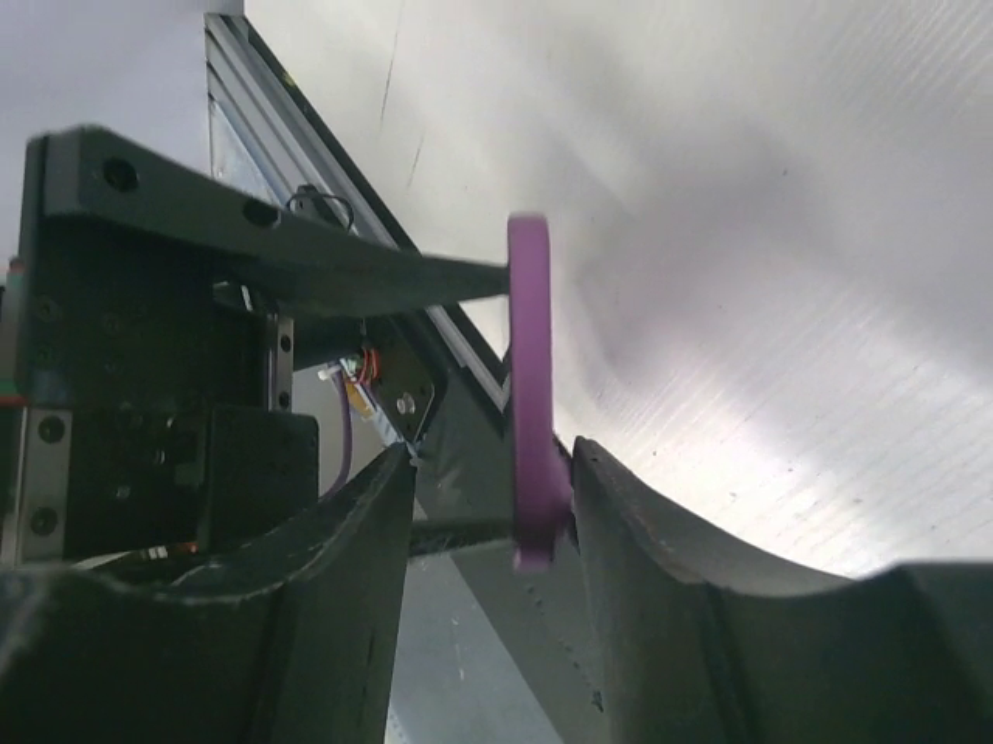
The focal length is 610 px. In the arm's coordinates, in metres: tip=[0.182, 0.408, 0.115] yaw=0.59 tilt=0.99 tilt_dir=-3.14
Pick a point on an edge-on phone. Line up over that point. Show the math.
Edge-on phone: at (528, 372)
Going straight down, the gripper lands at: (735, 355)
Error right in the image ≈ 0.023 m, ignoring height (the point only appears left of the landing spot because of the viewpoint)
Error up in the image ≈ 0.030 m, ignoring height (the point only appears below the landing spot because of the viewpoint)
Image right, in the arm's axes = (cos(yaw), sin(yaw)) = (cos(0.59), sin(0.59)) = (0.831, 0.556)
Image up, in the arm's axes = (-sin(yaw), cos(yaw)) = (-0.556, 0.831)
Move = error right × image right + error up × image up = 0.023 × (0.831, 0.556) + 0.030 × (-0.556, 0.831) = (0.002, 0.038) m
Target = tip + move = (0.182, 0.408) + (0.002, 0.038) = (0.184, 0.446) m
Length of the move = √(0.002² + 0.038²) = 0.038 m
Lined up already (within 0.02 m)? 0.038 ≥ 0.02, so no
